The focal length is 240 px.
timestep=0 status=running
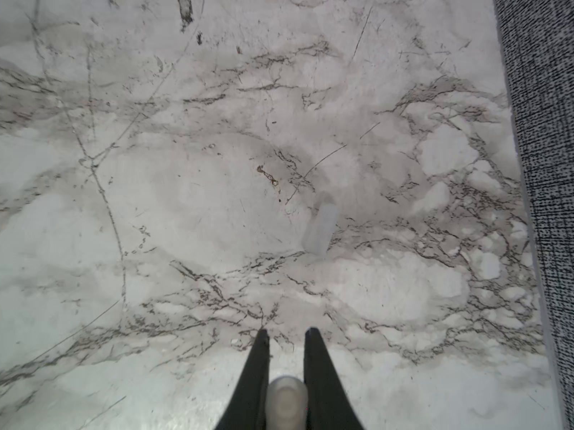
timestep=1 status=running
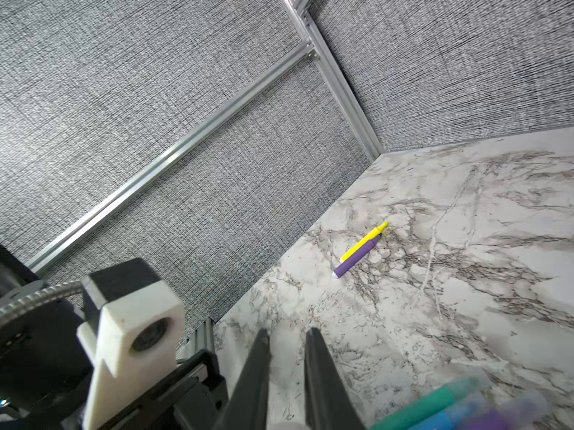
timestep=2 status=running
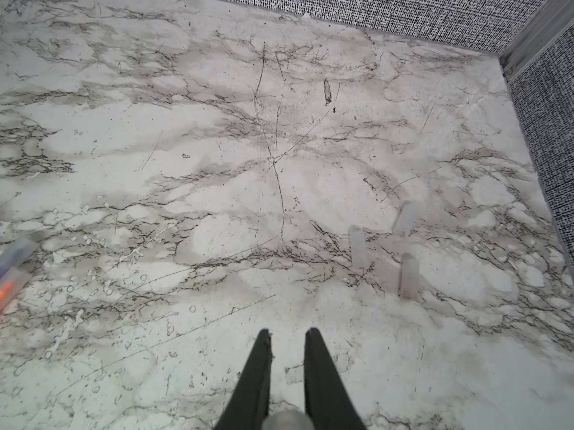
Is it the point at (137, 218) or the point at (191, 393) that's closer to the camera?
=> the point at (191, 393)
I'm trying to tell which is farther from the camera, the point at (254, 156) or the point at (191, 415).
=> the point at (254, 156)
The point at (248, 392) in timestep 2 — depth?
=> about 6.6 cm
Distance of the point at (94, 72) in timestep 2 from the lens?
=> about 30.3 cm
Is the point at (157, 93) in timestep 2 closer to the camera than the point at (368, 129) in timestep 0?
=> no
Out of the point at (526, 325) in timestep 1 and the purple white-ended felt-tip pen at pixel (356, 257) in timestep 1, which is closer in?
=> the point at (526, 325) in timestep 1
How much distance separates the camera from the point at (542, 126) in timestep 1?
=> about 42.8 cm
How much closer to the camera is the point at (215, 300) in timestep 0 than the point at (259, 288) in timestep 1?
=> 47.4 cm
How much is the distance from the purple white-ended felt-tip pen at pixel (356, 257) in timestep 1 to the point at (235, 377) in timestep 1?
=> about 30.7 cm
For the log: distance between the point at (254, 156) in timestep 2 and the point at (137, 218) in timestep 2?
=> about 13.5 cm
